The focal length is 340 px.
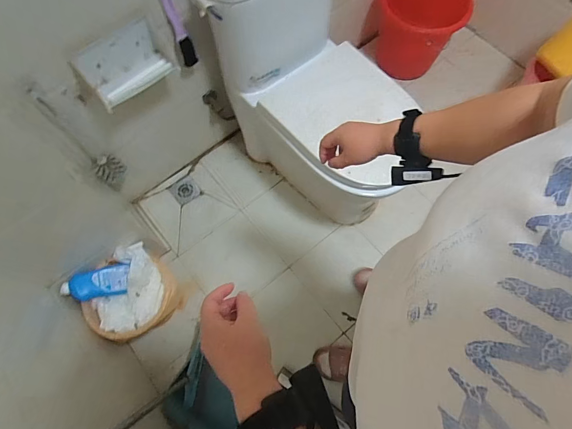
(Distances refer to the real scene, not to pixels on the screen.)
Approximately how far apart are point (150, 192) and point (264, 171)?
46.8 cm

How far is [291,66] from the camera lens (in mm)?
1104

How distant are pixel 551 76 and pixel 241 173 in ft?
4.095

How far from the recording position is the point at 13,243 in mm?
1026

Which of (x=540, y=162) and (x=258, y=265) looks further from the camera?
(x=258, y=265)

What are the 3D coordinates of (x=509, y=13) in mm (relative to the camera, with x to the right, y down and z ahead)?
(1012, -912, 1568)

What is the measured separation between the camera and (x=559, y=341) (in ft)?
0.504

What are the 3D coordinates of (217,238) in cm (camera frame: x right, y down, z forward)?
(-26.4, 9.5, 132.2)

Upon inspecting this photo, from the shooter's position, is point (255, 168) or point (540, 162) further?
point (255, 168)

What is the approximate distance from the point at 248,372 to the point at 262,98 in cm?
83.0

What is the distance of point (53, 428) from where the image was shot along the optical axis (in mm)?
872

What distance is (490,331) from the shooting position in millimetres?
180

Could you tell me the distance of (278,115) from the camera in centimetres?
98.6

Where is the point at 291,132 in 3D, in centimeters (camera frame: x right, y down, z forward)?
(1.6, -23.3, 97.6)

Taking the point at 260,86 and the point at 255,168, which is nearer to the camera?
the point at 260,86

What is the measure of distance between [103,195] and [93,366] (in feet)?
1.844

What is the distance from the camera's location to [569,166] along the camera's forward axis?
0.200 m

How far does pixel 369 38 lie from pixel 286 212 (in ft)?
3.156

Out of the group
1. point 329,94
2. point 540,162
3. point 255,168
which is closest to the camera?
point 540,162

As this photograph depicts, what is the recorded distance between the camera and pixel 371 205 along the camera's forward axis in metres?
1.311

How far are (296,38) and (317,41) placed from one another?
0.092 metres

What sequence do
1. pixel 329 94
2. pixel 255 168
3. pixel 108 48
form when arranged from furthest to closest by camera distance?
pixel 255 168 > pixel 329 94 > pixel 108 48

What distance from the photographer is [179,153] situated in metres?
1.356
